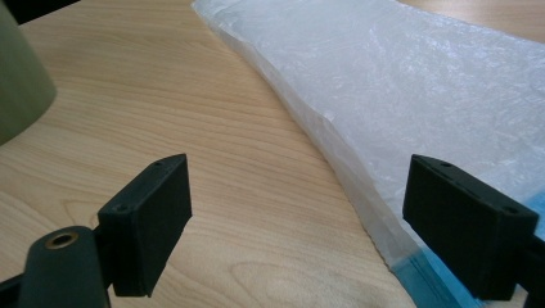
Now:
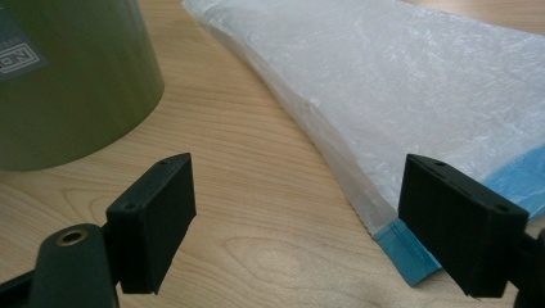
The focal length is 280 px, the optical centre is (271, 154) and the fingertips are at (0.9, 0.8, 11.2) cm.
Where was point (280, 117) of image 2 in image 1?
[291, 130]
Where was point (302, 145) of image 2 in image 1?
[314, 162]
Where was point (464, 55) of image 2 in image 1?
[486, 70]
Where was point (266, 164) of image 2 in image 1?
[276, 182]
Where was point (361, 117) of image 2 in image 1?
[377, 133]
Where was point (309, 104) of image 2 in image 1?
[322, 119]
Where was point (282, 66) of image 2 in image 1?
[294, 75]
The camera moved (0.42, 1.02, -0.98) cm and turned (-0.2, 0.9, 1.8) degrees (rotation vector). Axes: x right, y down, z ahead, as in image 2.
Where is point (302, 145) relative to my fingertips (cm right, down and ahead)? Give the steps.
In image 1: (314, 162)
Lens distortion: small
Corrected for the turn = (314, 162) rotated by (0.2, -0.9, -1.8) degrees = (310, 160)
Parallax in y = 160 − 145 = 15 px
Pixels from centre = 160 − 154 = 6 px
Depth = (focal length × move down − pixels from centre × move ahead) / parallax = (280 × 1.02 − 6 × (-0.98)) / 15 = (285.6 − (-5.88)) / 15 = 291.48 / 15 = 19.4 cm
Right of the camera = (x − centre x) × depth / focal length = (302 − 271) × 19.4 / 280 = 2.1 cm
Down from the camera = (y − centre y) × depth / focal length = (145 − 154) × 19.4 / 280 = -0.6 cm
Offset = (right, down, depth) − fingertips = (2.1, -0.6, 19.4) − (0.9, 0.8, 11.2) = (1.2, -1.4, 8.2) cm
Between the fingers? no
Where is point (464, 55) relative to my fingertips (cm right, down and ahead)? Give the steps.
In image 1: (486, 70)
Lens distortion: small
Corrected for the turn = (486, 70) rotated by (0.2, -0.9, -1.8) degrees = (477, 63)
Parallax in x = 477 − 464 = 13 px
Pixels from centre = 477 − 271 = 206 px
Depth = (focal length × move right − pixels from centre × move ahead) / parallax = (280 × 0.42 − 206 × (-0.98)) / 13 = (117.6 − (-201.88)) / 13 = 319.48 / 13 = 24.6 cm
Right of the camera ≈ 17.2 cm
Down from the camera ≈ -8.8 cm
Offset = (right, down, depth) − fingertips = (17.2, -8.8, 24.6) − (0.9, 0.8, 11.2) = (16.3, -9.6, 13.4) cm
Between the fingers? no
